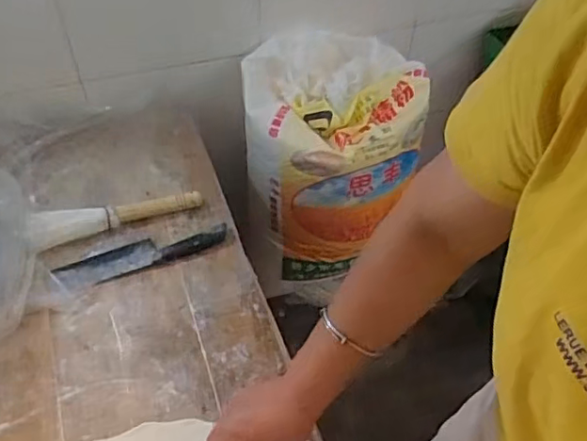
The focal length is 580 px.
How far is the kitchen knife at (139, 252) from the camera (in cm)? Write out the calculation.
Edge pixels: (57, 281), (227, 230)
Physical size across the view ~ 26.0 cm
Size in the image = sqrt((227 - 57)**2 + (281 - 230)**2) = 177 px
Depth = focal length * physical size / size in the image = 580 * 26.0 / 177 = 85.2 cm
